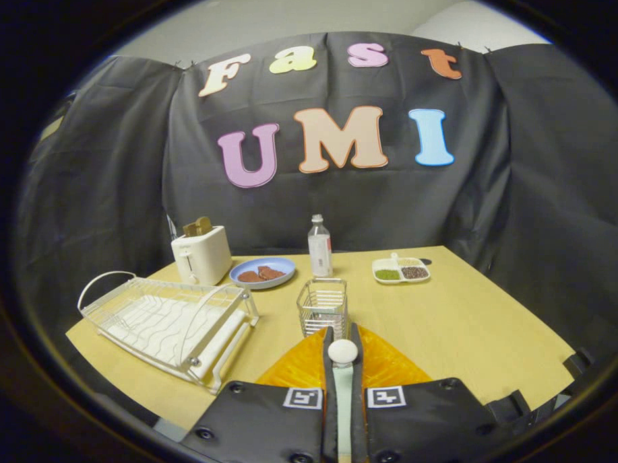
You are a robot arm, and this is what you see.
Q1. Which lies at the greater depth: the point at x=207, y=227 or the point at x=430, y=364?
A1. The point at x=207, y=227

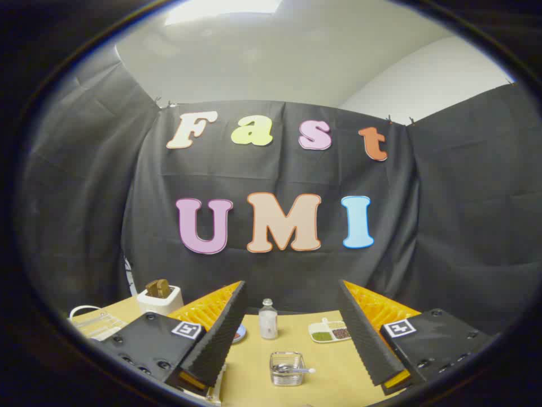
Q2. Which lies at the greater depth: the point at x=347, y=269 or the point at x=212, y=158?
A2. The point at x=212, y=158

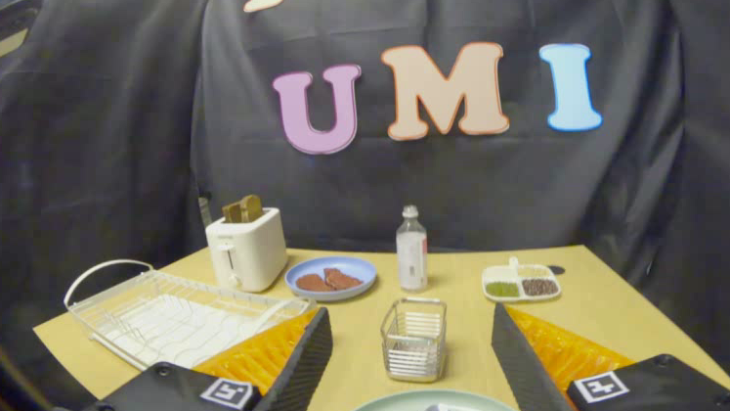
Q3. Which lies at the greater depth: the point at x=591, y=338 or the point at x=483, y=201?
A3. The point at x=483, y=201

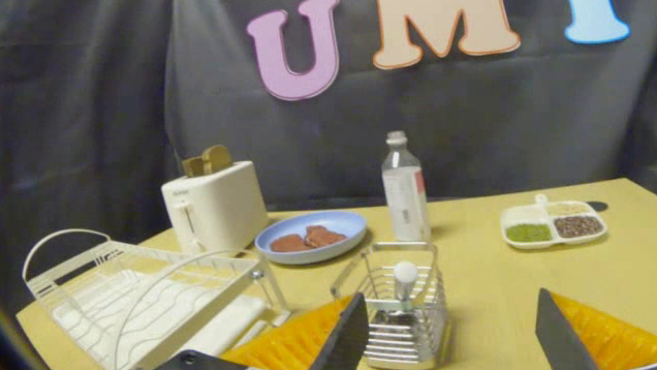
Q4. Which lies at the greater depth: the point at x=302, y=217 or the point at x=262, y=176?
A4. The point at x=262, y=176

